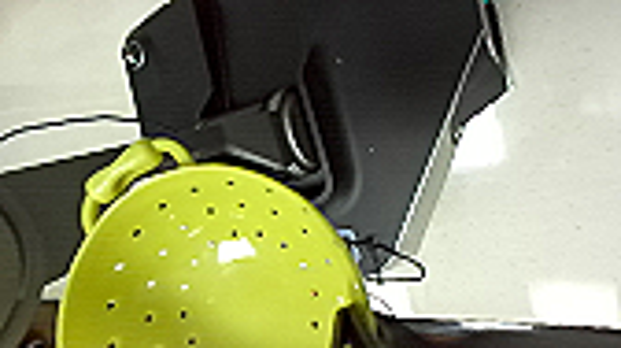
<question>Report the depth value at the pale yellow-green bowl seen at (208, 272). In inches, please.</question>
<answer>about 6.2 in</answer>
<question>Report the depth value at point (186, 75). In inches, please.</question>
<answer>about 24.3 in</answer>
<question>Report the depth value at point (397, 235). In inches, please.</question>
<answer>about 17.6 in</answer>
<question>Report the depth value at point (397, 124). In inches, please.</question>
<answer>about 16.9 in</answer>
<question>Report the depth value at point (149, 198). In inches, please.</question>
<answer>about 5.7 in</answer>
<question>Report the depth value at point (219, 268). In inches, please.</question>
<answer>about 6.2 in</answer>
